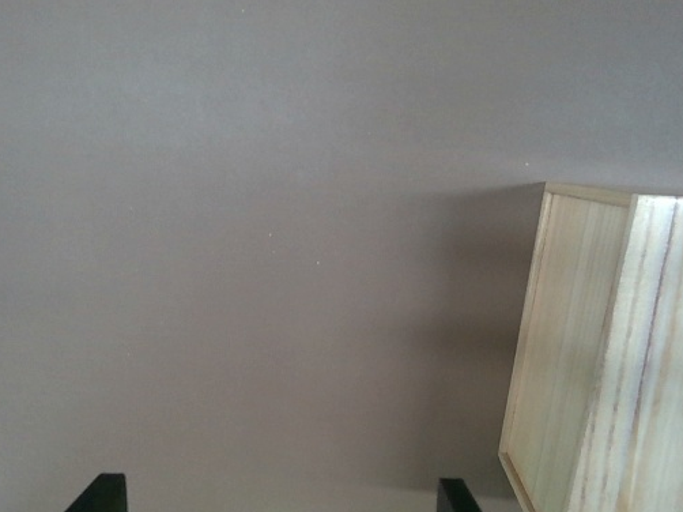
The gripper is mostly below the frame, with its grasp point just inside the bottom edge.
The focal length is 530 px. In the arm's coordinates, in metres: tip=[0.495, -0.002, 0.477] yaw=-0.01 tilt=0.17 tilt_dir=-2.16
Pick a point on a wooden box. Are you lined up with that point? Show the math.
Wooden box: at (625, 447)
Spot straight below the gripper: (344, 268)
Error right in the image ~ 0.242 m
Error up in the image ~ -0.122 m
Image right, in the arm's axes = (cos(yaw), sin(yaw)) = (cos(-0.01), sin(-0.01)) = (1.000, -0.010)
Image up, in the arm's axes = (-sin(yaw), cos(yaw)) = (0.010, 1.000)
Move = error right * image right + error up * image up = 0.242 * (1.000, -0.010) + (-0.122) * (0.010, 1.000) = (0.241, -0.124) m
New position = tip + move = (0.495, -0.002) + (0.241, -0.124) = (0.736, -0.126) m
Length of the move = sqrt(0.241**2 + (-0.124)**2) = 0.271 m
Lined up (within 0.02 m)? 0.271 >= 0.02, so no
